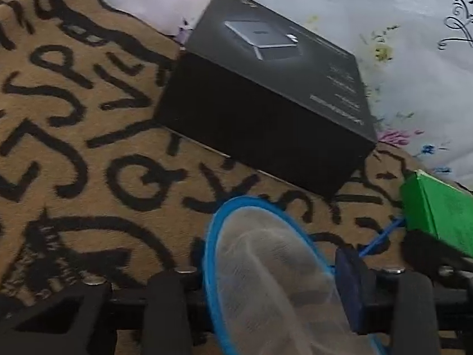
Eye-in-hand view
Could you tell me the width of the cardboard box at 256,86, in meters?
0.094 meters

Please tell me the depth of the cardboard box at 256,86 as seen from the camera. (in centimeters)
17.2 centimeters

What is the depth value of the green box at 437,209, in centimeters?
22.4 centimeters

